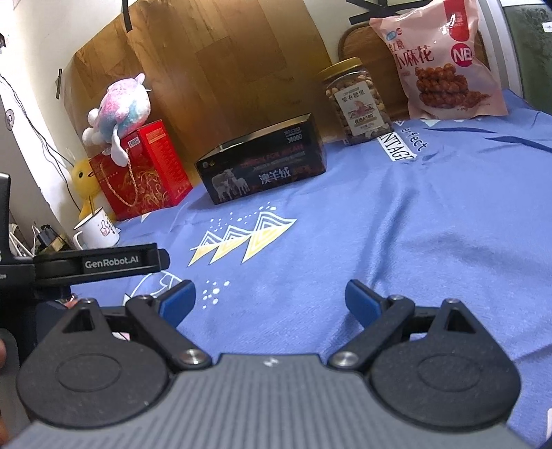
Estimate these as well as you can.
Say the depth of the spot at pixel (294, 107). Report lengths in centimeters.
52.0 cm.
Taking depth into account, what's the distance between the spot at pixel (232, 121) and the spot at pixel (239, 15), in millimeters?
Estimated: 251 mm.
